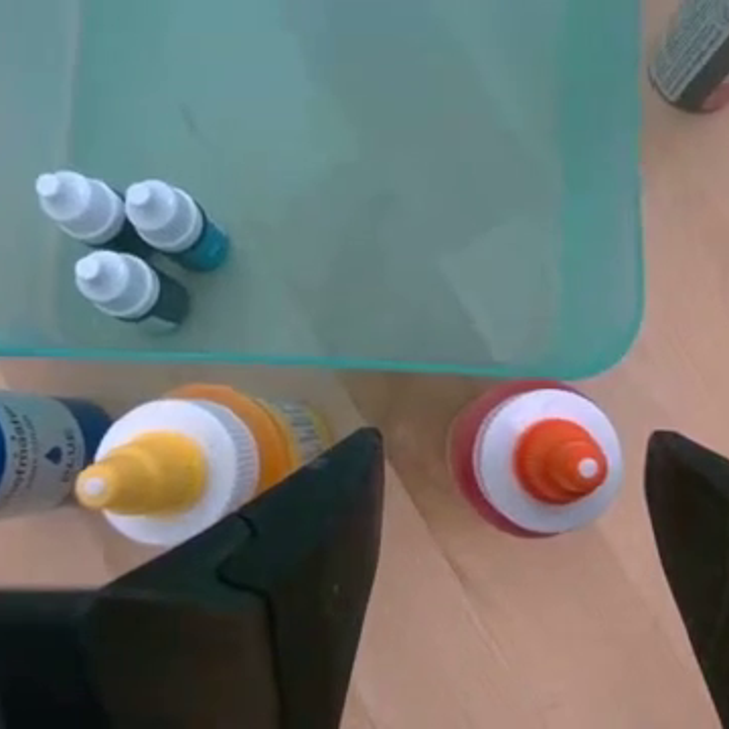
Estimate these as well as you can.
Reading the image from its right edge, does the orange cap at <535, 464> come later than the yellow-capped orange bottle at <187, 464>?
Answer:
no
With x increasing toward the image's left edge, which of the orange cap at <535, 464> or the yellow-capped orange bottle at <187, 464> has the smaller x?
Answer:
the orange cap
